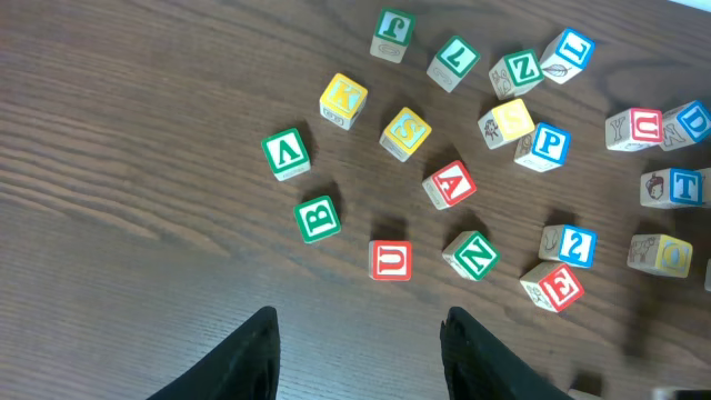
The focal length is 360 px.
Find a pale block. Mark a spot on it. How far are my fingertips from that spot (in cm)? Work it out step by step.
Where the fingertips would meet: pixel (354, 328), depth ≈ 9.5 cm
Pale block: pixel (633, 127), depth ≈ 31.4 cm
Forward = object depth - fingertip depth = 31.4 - 9.5 = 21.9 cm
Right of the fingertips ≈ 24.3 cm
Down from the fingertips ≈ -9.8 cm
Total distance = √(forward² + right² + down²) = √(21.9² + 24.3² + (-9.8)²) = 34.1 cm
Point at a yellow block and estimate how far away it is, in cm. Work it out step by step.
Pixel: (408, 129)
Edge pixels: (394, 119), (421, 142)
Size in pixels = √((421 - 394)² + (142 - 119)²) = 35 px
Actual size ≈ 2.9 cm
Depth = focal length · actual size / size in pixels = 360 · 2.9 / 35 = 29.8 cm
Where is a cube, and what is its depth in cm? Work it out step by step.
Pixel: (344, 96)
Edge pixels: (331, 120), (354, 82)
Size in pixels = √((354 - 331)² + (120 - 82)²) = 44 px
Actual size ≈ 3.6 cm
Depth = focal length · actual size / size in pixels = 360 · 3.6 / 44 = 29.5 cm
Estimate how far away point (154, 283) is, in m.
0.293
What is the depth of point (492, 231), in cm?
32.2
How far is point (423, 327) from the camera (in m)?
0.307
